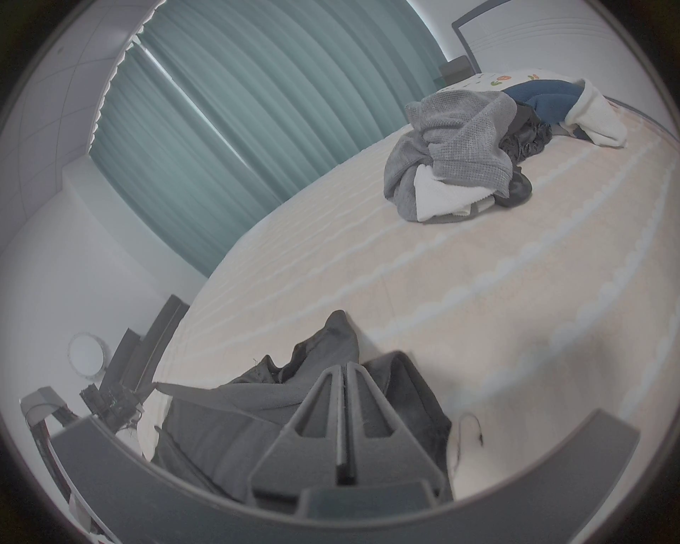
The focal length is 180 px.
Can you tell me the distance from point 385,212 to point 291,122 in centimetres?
128.6

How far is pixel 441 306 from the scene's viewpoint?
14.8 cm

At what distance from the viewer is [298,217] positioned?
64.4 centimetres

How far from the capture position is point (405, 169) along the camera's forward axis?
257 millimetres

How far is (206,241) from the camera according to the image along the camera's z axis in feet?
5.873

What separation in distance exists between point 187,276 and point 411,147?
108.72 inches

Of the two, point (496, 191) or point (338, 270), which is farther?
point (338, 270)

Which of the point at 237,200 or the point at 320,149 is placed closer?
the point at 320,149

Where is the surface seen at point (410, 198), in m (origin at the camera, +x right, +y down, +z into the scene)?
(0.099, -0.103, 0.237)

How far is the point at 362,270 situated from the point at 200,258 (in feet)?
8.115

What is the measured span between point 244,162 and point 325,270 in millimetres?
1498

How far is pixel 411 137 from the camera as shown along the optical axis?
25.1 centimetres

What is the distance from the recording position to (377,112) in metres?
1.004

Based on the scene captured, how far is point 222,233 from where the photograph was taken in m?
1.717

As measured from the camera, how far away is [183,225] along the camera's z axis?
1.648 meters

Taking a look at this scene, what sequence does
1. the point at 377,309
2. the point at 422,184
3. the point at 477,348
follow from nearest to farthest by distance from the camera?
the point at 477,348
the point at 377,309
the point at 422,184

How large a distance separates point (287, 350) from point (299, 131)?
1.428 meters

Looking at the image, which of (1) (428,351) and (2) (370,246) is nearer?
(1) (428,351)

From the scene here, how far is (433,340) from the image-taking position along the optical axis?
134 mm

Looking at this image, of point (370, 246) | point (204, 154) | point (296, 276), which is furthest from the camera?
point (204, 154)

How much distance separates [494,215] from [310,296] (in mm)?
265

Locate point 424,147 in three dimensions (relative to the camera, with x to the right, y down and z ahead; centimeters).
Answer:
(12.8, -18.9, 23.0)

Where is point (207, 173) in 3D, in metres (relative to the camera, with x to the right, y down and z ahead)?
(-1.174, -0.879, 1.285)
